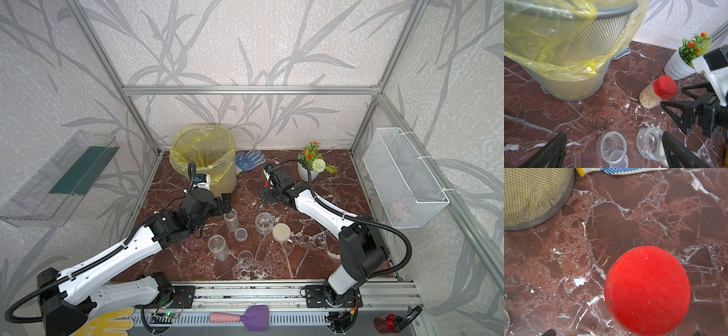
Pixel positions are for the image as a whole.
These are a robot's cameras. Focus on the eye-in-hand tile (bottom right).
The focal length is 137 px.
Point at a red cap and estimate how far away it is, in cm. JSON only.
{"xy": [648, 290], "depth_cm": 10.3}
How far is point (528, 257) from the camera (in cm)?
23.9
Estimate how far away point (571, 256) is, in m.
0.242
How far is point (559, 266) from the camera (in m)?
0.237
